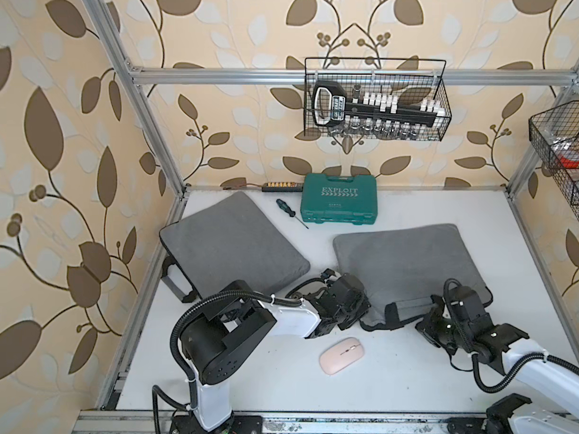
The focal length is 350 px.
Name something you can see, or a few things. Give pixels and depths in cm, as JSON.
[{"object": "pink computer mouse", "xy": [341, 353], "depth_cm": 85.2}, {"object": "green tool case", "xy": [327, 199], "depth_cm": 115.2}, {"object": "green black screwdriver", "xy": [280, 202], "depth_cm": 117.5}, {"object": "black screwdriver bit holder", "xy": [268, 185], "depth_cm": 122.4}, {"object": "black socket rail set", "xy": [329, 102], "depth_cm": 86.0}, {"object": "red item in basket", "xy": [566, 164], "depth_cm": 84.0}]
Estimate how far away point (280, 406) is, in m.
0.796
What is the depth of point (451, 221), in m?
1.178
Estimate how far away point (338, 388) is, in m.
0.834
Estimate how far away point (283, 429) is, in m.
0.764
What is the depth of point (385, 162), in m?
1.186
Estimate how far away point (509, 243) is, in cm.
108.5
